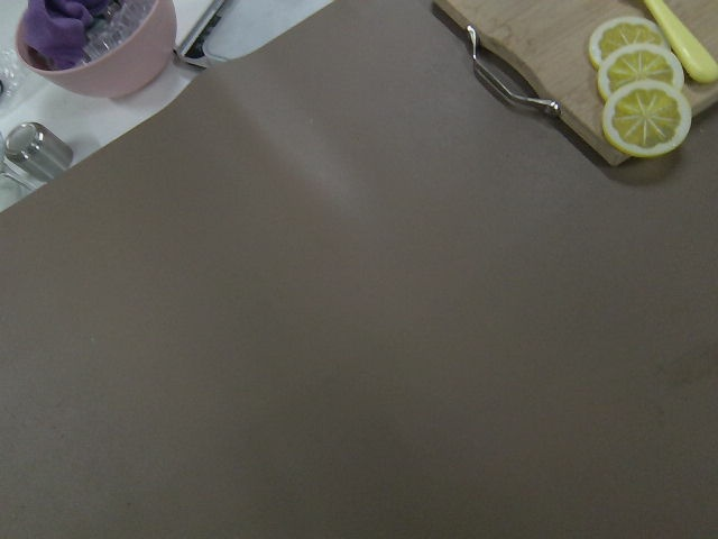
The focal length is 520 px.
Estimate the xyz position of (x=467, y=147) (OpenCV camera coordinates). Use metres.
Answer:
(0.085, -0.099, 0.413)

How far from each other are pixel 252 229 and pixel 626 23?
13.10 inches

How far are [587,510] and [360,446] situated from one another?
142mm

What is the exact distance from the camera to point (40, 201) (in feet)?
1.63

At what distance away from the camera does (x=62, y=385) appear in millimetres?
417

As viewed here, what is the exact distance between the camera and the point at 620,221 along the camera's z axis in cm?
36.5

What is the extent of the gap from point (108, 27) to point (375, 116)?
39.3 cm

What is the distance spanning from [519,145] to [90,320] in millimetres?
376

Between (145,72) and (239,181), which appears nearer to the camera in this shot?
(239,181)

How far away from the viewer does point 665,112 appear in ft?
1.19

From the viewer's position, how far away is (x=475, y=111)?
0.42 metres

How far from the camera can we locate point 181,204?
1.498 ft

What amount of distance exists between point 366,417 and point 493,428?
83 mm

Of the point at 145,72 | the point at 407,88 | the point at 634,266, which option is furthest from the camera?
the point at 145,72

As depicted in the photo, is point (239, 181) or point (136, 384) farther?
point (239, 181)

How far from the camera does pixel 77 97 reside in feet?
2.28

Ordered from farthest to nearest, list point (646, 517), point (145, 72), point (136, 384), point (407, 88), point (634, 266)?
point (145, 72), point (407, 88), point (136, 384), point (634, 266), point (646, 517)

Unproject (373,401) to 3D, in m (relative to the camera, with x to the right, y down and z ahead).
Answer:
(0.009, 0.088, 0.358)

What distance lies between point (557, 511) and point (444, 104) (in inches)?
12.22

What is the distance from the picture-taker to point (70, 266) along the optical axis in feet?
1.51

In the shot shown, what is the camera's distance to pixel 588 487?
31.1 centimetres

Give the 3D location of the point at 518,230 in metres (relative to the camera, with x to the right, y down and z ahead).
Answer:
(0.116, -0.030, 0.379)

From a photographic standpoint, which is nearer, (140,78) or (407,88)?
(407,88)
